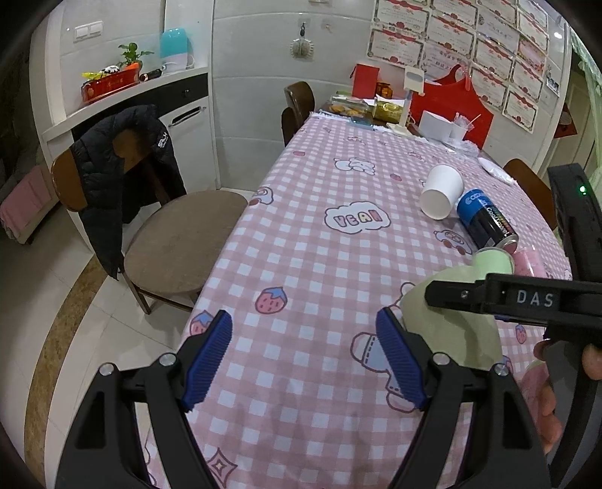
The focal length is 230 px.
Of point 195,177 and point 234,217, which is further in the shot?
point 195,177

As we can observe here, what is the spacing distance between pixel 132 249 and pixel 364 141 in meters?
0.763

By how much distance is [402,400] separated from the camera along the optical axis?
0.152 meters

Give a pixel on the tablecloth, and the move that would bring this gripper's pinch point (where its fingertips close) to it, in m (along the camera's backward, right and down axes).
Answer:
(320,263), offset (-0.113, 0.019, -0.022)

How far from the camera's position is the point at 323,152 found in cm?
43.6

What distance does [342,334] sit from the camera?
0.631 ft

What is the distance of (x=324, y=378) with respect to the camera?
6.49 inches

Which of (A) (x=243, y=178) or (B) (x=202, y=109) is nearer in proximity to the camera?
(B) (x=202, y=109)

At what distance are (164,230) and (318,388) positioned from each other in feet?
2.373

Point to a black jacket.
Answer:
(124, 180)

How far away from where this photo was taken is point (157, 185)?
29.20 inches

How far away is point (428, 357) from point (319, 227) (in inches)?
8.76

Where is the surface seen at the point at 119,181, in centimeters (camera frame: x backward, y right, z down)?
(-53.5, -57.2, -21.9)

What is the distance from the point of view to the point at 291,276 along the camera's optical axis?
22.9 centimetres

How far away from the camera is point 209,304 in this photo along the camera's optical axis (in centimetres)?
19.7

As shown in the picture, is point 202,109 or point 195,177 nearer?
point 202,109

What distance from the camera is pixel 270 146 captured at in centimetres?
127.3

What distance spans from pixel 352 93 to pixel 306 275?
1.099 meters

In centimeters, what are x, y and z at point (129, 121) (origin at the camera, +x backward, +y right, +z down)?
(-49.8, -55.2, -41.6)
